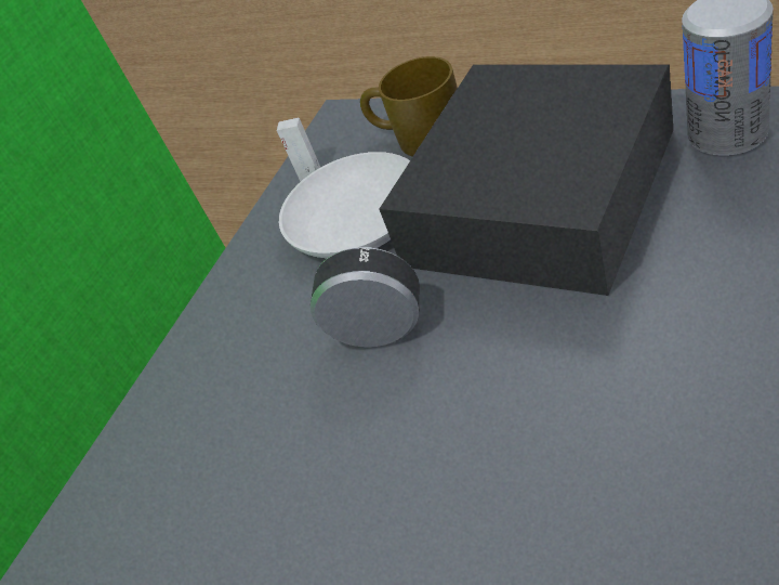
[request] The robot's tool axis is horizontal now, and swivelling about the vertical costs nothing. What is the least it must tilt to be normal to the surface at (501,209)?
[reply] 90°.
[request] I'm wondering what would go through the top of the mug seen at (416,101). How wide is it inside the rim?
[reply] 7.0 cm.
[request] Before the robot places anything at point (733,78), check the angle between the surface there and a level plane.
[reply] 90°.
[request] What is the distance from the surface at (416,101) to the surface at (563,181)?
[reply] 20.5 cm.
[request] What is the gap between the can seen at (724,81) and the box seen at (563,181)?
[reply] 1.4 cm.
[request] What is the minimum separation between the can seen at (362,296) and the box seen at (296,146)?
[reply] 20.3 cm.
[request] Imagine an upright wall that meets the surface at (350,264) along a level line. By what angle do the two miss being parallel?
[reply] 88°.
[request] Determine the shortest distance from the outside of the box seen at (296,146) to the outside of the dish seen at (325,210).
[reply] 0.6 cm.
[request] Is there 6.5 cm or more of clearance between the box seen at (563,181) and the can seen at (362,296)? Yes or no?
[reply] No.
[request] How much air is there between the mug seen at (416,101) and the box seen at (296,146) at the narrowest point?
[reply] 6.8 cm.
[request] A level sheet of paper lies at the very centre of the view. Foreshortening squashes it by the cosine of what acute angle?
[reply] 47°.
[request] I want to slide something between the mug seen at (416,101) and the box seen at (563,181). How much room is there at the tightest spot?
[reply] 1.5 cm.
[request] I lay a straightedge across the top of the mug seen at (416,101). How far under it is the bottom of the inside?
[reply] 6.5 cm.
